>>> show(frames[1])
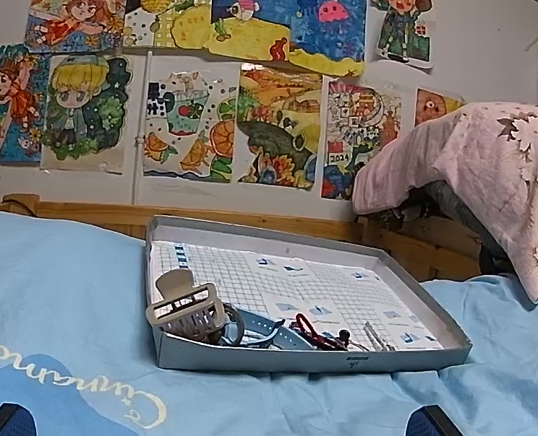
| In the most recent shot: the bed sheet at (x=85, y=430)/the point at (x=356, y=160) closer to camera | bed sheet at (x=85, y=430) |
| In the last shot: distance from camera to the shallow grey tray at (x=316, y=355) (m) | 0.4 |
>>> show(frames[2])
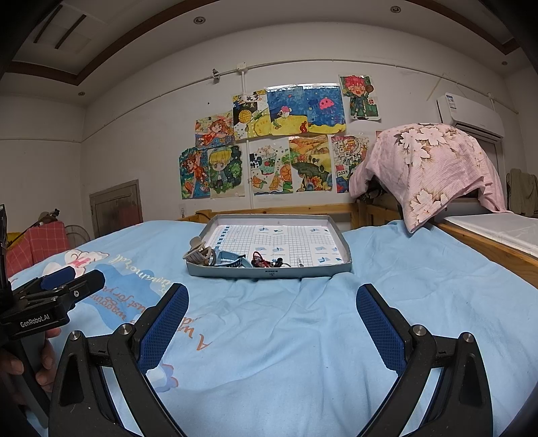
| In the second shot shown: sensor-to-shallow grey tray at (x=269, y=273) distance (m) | 0.4 |
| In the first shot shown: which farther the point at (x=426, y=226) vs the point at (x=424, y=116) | point at (x=424, y=116) |
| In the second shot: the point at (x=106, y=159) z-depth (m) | 1.6 |
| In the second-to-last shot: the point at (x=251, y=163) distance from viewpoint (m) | 1.3 |
